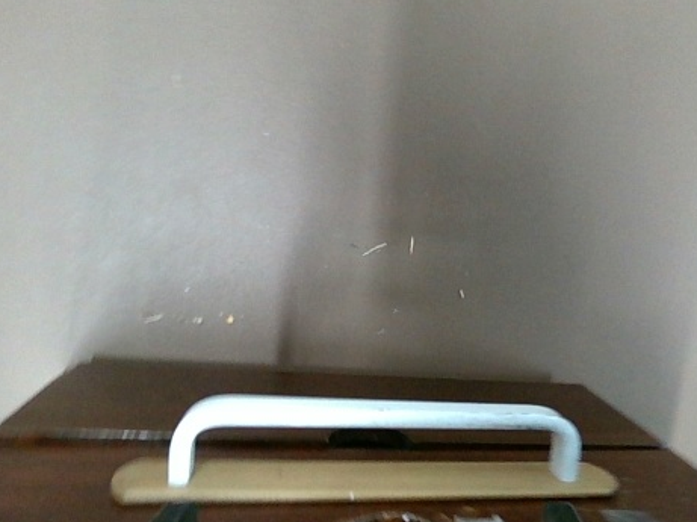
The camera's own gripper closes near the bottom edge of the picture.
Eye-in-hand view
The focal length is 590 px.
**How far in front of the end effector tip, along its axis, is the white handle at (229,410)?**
2.2 in

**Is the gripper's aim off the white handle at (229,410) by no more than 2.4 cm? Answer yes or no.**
no

